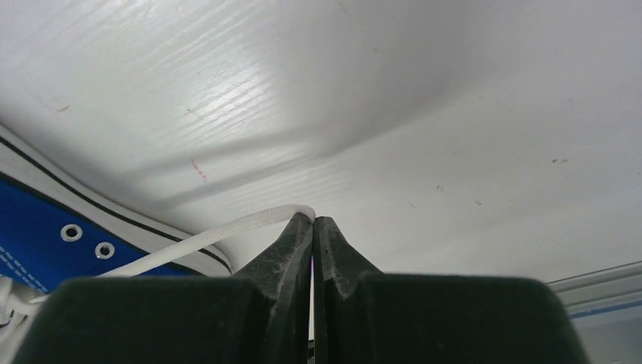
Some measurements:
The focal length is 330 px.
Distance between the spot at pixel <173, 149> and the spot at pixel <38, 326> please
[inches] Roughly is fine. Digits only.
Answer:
6
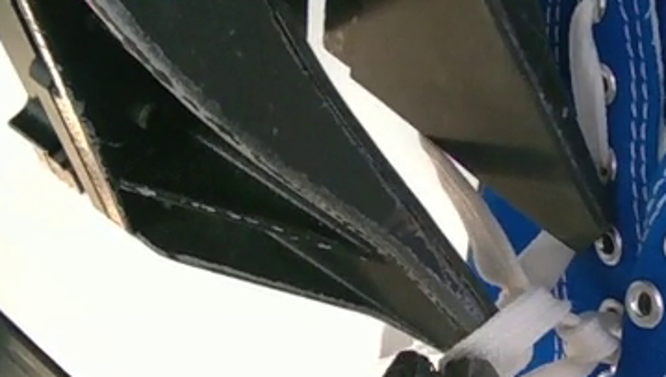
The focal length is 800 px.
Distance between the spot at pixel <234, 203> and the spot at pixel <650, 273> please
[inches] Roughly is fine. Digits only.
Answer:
3
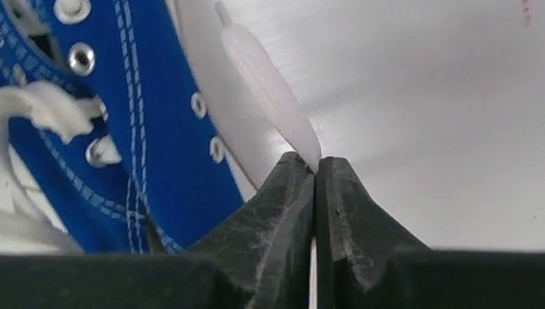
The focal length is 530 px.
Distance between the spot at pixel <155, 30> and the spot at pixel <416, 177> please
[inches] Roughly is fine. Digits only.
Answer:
5
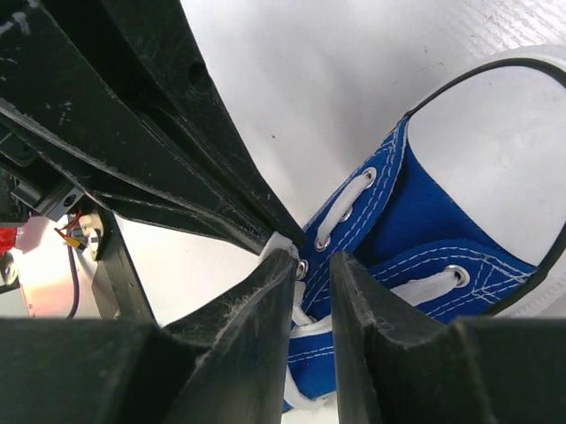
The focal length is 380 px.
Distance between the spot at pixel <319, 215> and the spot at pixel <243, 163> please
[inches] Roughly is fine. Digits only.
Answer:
2
